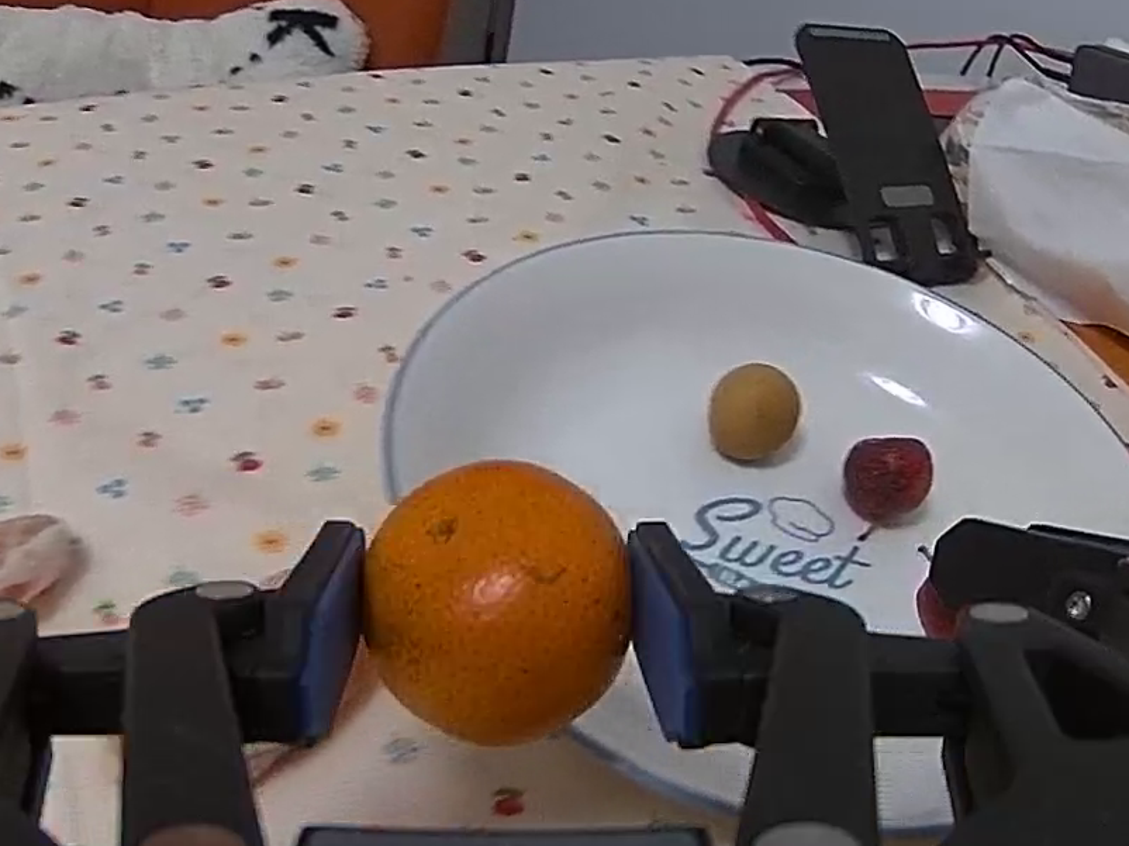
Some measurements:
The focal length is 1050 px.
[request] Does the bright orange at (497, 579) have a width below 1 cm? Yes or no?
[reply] No
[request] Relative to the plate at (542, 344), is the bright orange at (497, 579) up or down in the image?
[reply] down
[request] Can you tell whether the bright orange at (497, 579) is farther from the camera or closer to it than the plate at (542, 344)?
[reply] closer
